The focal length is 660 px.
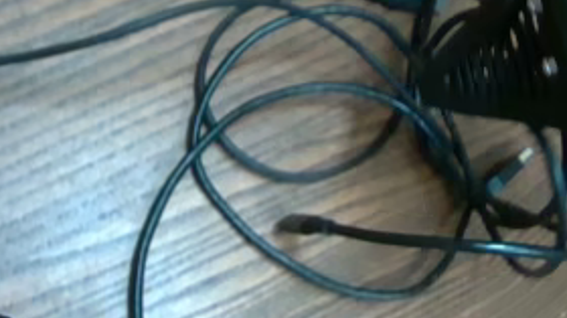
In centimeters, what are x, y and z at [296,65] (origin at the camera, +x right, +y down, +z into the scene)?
(0.7, -4.7, 33.4)

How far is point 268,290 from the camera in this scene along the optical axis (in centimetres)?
30.0

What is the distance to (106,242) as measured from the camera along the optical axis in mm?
284

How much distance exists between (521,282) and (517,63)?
16.4cm

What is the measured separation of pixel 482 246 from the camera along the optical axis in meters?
0.297

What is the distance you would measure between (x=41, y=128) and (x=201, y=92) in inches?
2.76

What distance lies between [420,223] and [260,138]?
0.092m

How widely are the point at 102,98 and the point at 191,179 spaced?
0.173ft

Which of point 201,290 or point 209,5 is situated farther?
point 209,5

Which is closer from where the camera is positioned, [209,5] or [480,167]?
[209,5]

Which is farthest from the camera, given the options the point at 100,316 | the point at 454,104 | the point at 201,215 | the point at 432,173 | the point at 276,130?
the point at 432,173

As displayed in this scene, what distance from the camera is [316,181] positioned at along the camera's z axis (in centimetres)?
32.1

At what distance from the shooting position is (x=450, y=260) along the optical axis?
1.084 feet

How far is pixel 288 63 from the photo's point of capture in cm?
33.3

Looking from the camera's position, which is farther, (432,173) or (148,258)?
(432,173)

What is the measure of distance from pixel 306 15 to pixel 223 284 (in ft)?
0.469

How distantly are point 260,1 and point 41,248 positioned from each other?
155mm

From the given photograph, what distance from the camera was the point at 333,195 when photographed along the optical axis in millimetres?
321

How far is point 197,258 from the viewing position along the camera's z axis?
294mm

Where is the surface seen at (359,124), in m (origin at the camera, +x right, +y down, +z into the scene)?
(0.039, -0.018, 0.336)

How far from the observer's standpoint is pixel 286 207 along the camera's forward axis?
312 millimetres

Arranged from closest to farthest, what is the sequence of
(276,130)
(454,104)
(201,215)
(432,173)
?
(454,104)
(201,215)
(276,130)
(432,173)

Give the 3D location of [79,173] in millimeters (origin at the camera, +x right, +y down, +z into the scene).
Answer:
(-85, 6, 289)
